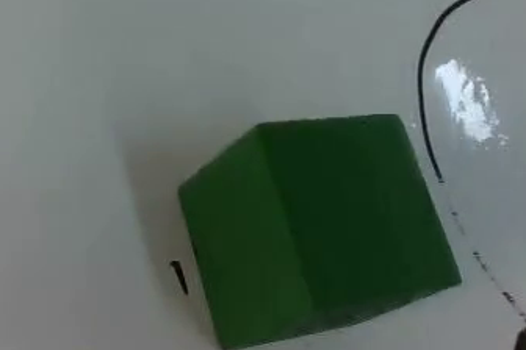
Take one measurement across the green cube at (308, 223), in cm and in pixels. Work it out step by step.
Physical size ≈ 6.7 cm
Endpoints: (194, 255), (427, 191)
Size in pixels = √((427 - 194)² + (255 - 191)²) = 242 px
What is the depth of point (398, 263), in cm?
24.1
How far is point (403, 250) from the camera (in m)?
0.243
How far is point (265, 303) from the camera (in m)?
0.243
